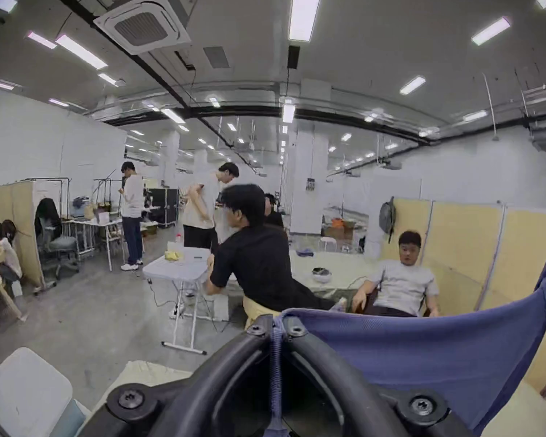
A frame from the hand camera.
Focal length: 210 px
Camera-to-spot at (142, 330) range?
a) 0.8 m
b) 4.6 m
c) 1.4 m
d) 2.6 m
c)

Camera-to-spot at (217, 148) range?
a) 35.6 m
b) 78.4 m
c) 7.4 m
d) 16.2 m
c)

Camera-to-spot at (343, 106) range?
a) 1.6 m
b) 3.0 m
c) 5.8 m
c)

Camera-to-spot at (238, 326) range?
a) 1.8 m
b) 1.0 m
a)

